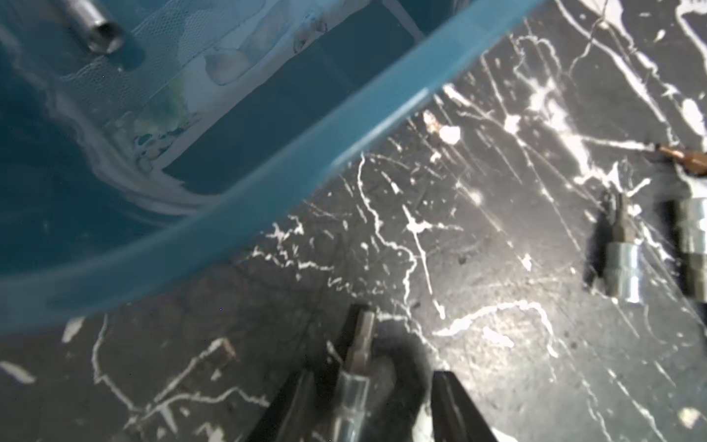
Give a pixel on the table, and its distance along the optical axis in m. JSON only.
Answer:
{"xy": [578, 399], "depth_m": 0.107}

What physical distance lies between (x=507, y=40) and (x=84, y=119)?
0.450 feet

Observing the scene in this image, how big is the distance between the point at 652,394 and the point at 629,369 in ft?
0.037

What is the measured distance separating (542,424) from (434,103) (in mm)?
104

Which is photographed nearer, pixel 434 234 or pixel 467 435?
pixel 467 435

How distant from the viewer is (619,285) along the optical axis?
0.102m

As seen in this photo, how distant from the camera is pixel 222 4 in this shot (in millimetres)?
103

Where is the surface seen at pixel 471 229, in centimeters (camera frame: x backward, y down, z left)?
(-10.7, 0.2, -3.9)

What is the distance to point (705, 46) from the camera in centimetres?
11.6

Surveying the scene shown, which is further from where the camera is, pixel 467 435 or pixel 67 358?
pixel 67 358

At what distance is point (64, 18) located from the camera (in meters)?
0.100

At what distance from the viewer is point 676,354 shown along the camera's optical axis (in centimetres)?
11.0

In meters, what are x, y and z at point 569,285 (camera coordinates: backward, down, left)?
(-0.109, 0.020, -0.073)

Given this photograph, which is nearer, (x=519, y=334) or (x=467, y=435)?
(x=467, y=435)

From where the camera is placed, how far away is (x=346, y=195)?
0.106 meters

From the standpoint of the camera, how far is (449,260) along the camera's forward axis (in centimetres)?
10.7

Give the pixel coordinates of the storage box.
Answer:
(271, 127)

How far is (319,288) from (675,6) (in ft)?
0.549

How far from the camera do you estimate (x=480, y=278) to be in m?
0.107
